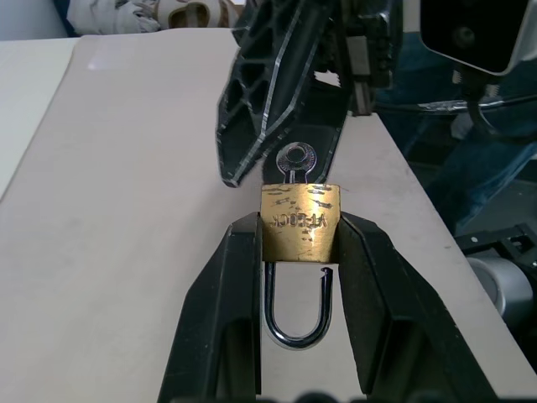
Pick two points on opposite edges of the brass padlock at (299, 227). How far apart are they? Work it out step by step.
Physical size ≈ 2.3 cm
Endpoints: (299, 261), (300, 183)
Size in the image = √((300 − 299)² + (261 − 183)²) = 78 px
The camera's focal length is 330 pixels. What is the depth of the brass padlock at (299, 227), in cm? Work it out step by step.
Depth = focal length × physical size / size in the image = 330 × 2.3 / 78 = 9.7 cm
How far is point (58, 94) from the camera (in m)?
0.387
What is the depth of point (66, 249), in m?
0.239
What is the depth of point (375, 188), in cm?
28.1
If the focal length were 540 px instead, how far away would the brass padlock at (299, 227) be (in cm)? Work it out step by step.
Depth = focal length × physical size / size in the image = 540 × 2.3 / 78 = 15.9 cm
